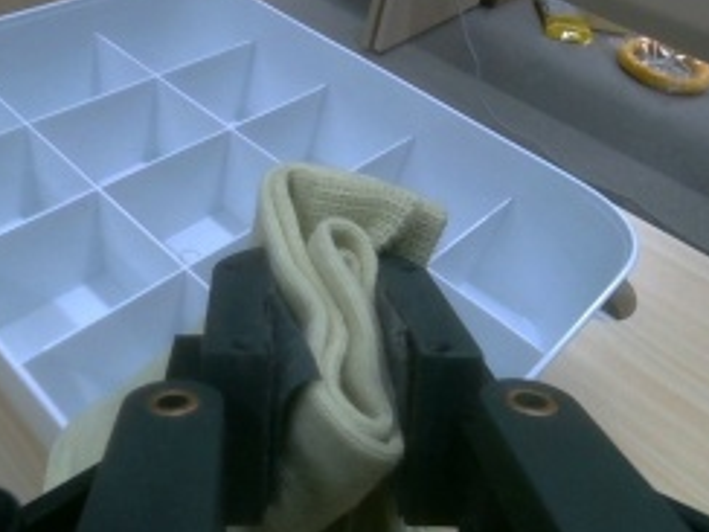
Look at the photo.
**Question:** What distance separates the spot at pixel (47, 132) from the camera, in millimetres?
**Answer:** Looks like 292 millimetres.

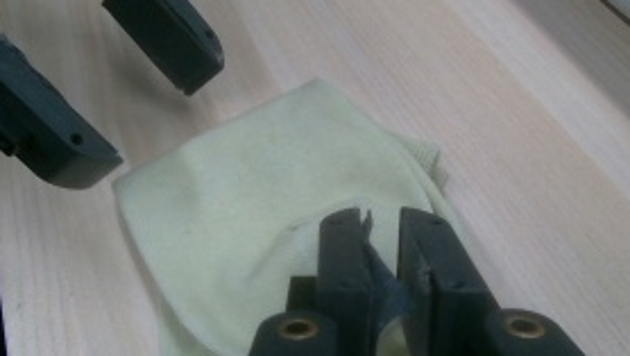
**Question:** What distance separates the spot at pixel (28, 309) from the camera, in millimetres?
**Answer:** Looks like 150 millimetres.

